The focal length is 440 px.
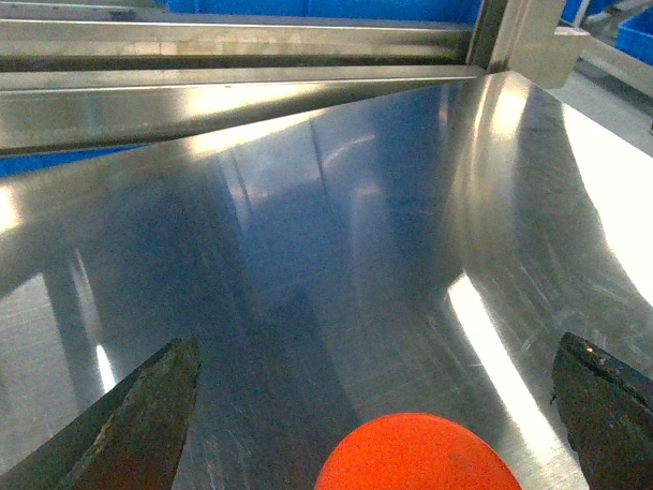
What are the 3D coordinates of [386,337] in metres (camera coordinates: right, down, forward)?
(0.029, 0.045, 0.208)

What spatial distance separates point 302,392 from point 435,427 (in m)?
0.105

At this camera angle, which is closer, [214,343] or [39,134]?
[214,343]

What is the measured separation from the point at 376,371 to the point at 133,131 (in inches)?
10.32

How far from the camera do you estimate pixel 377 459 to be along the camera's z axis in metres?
0.083

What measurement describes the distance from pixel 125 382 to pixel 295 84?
0.327m

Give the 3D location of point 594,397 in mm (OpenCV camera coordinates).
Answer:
(52, 30, 81)

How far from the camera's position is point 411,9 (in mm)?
448

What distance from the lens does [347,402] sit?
183 millimetres

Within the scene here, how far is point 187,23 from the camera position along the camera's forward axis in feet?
1.101

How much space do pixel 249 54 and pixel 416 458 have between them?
0.359 metres

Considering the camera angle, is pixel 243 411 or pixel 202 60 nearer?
pixel 243 411

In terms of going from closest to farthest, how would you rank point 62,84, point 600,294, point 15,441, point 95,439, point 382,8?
point 95,439 < point 15,441 < point 600,294 < point 62,84 < point 382,8

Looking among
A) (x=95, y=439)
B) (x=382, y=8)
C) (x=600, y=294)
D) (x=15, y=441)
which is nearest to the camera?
(x=95, y=439)

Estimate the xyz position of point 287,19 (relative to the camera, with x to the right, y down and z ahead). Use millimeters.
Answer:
(-33, -195, 373)

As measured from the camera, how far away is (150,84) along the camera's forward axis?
1.039ft

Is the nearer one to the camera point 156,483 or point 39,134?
point 156,483

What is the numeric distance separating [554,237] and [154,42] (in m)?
0.320

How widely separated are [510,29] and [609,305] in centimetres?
29.6

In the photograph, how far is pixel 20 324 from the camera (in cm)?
20.9

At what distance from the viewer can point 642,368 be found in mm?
199

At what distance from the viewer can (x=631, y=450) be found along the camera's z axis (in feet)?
0.237

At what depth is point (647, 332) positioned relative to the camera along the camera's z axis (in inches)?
8.41
